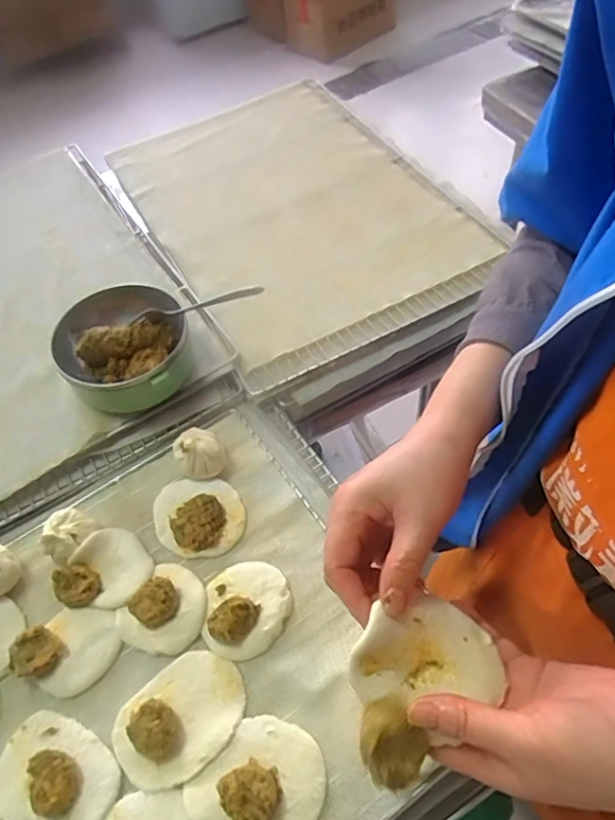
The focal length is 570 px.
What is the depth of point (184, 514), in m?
0.550
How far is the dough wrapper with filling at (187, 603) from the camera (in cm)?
50.6
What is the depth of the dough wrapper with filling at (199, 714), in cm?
45.8
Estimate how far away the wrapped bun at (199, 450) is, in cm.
58.4
